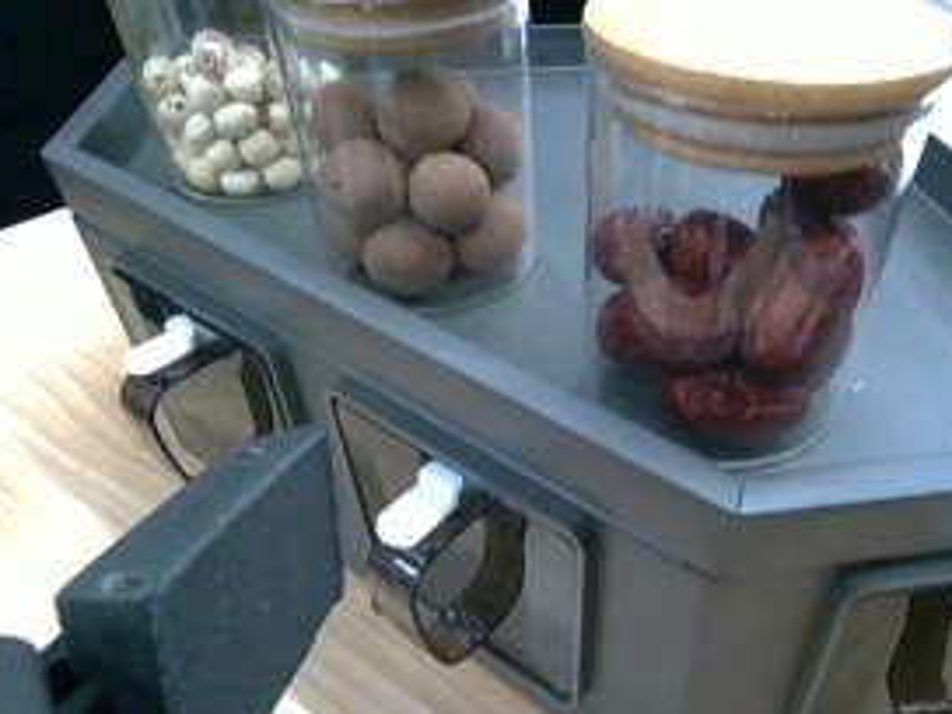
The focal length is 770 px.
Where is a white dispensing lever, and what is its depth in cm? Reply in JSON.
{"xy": [421, 509], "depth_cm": 16.2}
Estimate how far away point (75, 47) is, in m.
0.97
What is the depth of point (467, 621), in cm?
19.2
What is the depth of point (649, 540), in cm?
14.0
